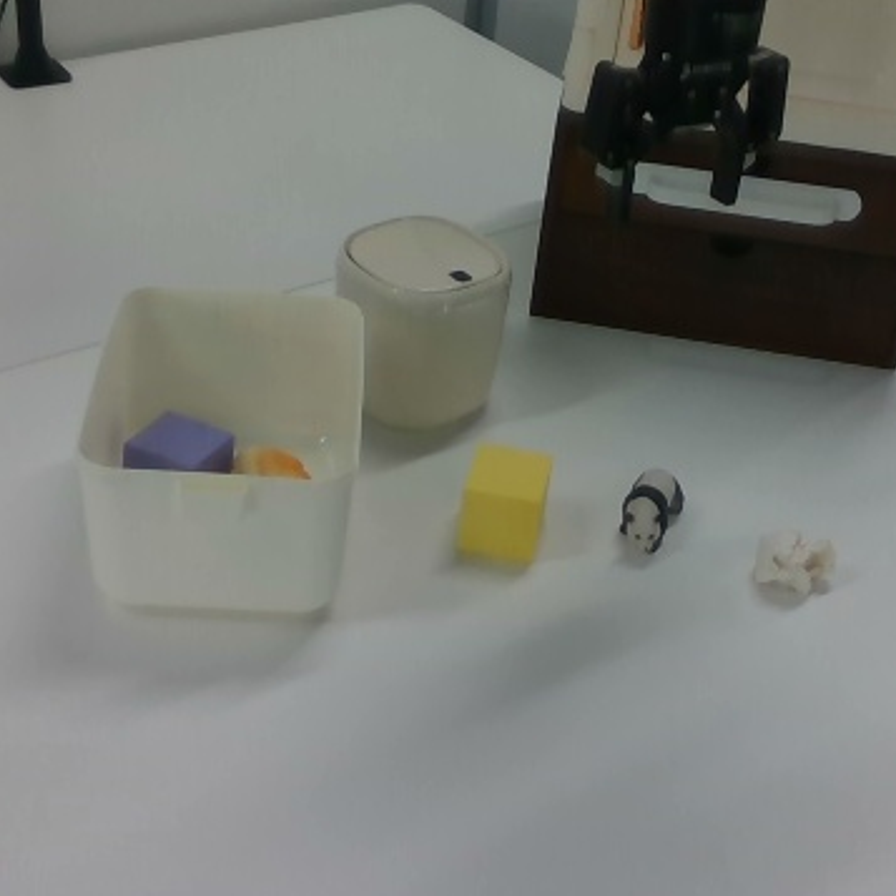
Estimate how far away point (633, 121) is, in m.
0.996
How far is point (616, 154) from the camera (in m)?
0.982
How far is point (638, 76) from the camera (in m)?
0.970
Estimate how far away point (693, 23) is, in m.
0.946
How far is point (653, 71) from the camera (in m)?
0.971
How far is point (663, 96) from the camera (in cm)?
98.0
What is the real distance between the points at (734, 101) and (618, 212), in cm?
10.4
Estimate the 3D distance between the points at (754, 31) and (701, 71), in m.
0.044
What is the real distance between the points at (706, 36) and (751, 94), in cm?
10.6
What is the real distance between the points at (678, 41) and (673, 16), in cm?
1.6
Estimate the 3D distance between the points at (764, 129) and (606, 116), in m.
0.134
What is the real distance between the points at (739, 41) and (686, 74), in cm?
4.2
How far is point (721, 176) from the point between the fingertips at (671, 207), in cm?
4.6
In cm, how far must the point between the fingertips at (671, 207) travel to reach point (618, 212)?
5.0
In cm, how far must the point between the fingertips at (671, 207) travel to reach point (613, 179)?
6.3
